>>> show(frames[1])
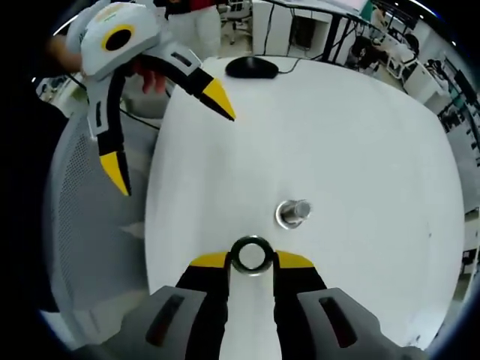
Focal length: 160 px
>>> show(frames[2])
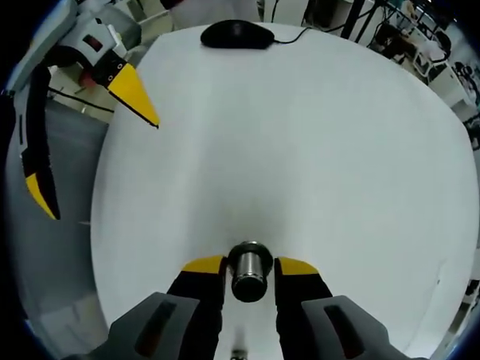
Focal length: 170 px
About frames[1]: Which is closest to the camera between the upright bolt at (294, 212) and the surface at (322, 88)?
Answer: The nearer to the camera, of the upright bolt at (294, 212) and the surface at (322, 88), is the upright bolt at (294, 212).
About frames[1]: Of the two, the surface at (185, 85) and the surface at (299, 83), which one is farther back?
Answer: Of the surface at (185, 85) and the surface at (299, 83), the one farther from the camera is the surface at (299, 83).
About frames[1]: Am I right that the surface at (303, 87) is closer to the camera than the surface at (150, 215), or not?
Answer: no
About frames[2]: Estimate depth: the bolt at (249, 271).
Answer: The camera's distance to the bolt at (249, 271) comes out to 8.4 cm.
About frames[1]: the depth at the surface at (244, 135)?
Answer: The depth of the surface at (244, 135) is 24.0 cm.
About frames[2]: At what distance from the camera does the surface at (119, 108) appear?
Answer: By my estimate, the surface at (119, 108) is 19.0 cm from the camera.
